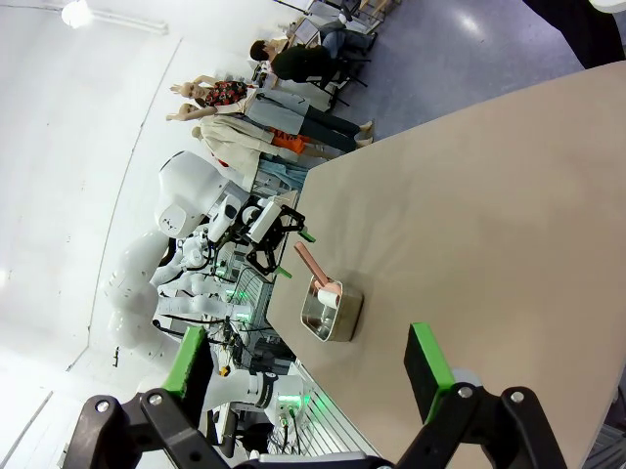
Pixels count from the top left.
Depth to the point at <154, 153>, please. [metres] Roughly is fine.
roughly 4.62 m
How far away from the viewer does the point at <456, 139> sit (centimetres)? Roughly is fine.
roughly 56 cm
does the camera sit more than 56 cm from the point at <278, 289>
yes
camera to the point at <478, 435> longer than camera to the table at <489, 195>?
no
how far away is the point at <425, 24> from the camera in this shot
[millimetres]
roughly 2600 mm
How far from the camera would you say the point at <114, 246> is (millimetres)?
roughly 4550 mm
